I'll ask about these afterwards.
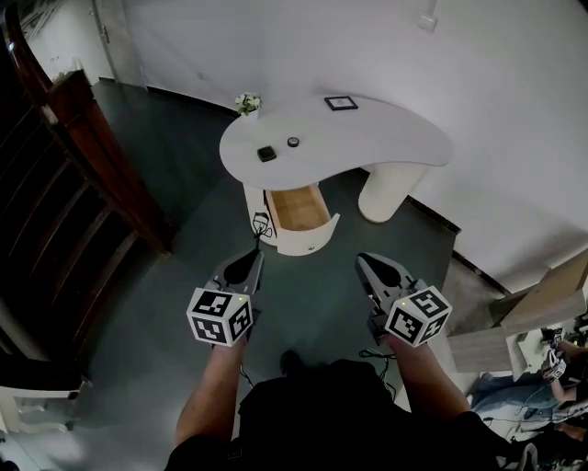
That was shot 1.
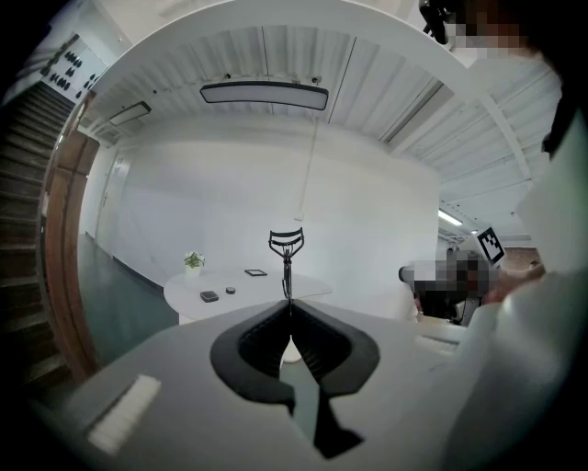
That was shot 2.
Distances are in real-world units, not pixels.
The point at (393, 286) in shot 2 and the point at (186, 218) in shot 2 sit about two hundred sixty-two centimetres from each other.
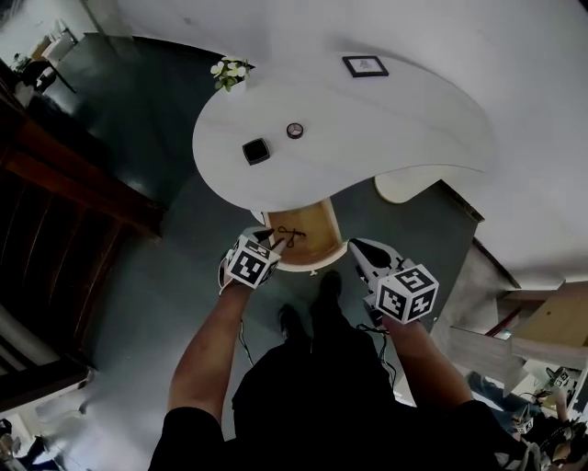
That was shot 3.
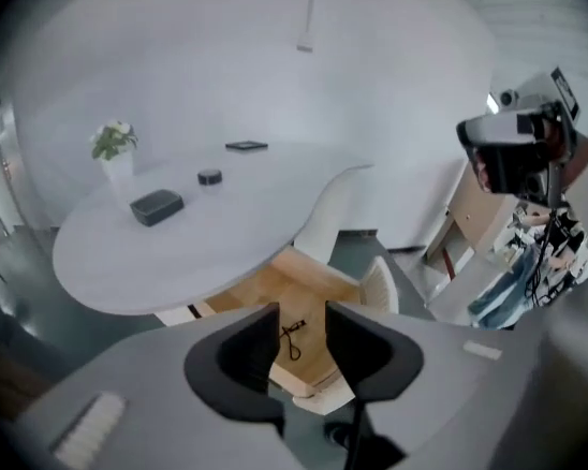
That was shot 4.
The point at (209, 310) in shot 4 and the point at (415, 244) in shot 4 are two hundred twenty-six centimetres apart.
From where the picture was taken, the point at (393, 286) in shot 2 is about one hundred forty centimetres away.
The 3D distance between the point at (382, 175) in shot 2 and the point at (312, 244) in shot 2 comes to one hundred twenty-three centimetres.
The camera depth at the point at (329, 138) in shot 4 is ninety-three centimetres.
